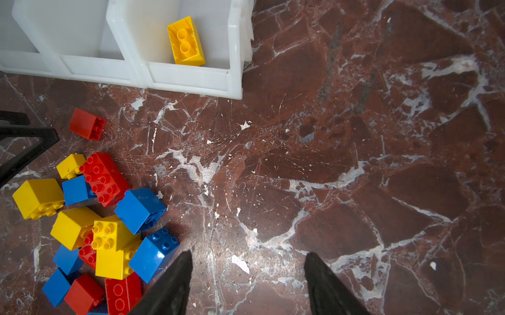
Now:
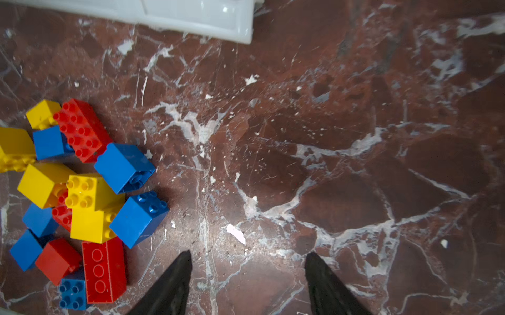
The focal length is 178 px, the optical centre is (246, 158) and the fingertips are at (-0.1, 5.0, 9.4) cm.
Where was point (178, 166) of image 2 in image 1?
[186, 204]
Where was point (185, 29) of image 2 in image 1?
[187, 91]
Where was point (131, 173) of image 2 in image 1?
[146, 216]
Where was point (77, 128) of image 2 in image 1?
[99, 177]
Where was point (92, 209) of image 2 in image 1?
[114, 249]
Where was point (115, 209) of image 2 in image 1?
[133, 248]
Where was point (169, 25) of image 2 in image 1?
[173, 88]
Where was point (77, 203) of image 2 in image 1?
[101, 245]
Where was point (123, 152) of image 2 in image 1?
[138, 195]
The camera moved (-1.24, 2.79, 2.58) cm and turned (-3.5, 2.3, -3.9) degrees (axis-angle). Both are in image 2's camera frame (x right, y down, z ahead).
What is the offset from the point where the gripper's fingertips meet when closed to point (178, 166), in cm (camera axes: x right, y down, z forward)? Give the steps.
Same point in image 1: (186, 204)
Lens distortion: small, but non-square pixels can throw off triangulation
Estimated depth ≈ 20.5 cm
Right of the camera = (x - centre x) · depth / focal length = (178 - 246) · 20.5 / 178 = -7.8 cm
Down from the camera = (y - centre y) · depth / focal length = (166 - 158) · 20.5 / 178 = 0.9 cm
From the fingertips = (right, down, depth) - fingertips = (-7.8, 0.9, 20.5) - (-0.1, 5.0, 9.4) = (-7.7, -4.1, 11.1) cm
Between the fingers? no
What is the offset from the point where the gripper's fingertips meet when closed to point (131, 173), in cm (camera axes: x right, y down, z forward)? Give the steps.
Same point in image 1: (146, 216)
Lens distortion: small, but non-square pixels can throw off triangulation
Estimated depth ≈ 17.8 cm
Right of the camera = (x - centre x) · depth / focal length = (131 - 246) · 17.8 / 178 = -11.5 cm
Down from the camera = (y - centre y) · depth / focal length = (173 - 158) · 17.8 / 178 = 1.5 cm
From the fingertips = (right, down, depth) - fingertips = (-11.5, 1.5, 17.8) - (-0.1, 5.0, 9.4) = (-11.4, -3.5, 8.4) cm
Between the fingers? no
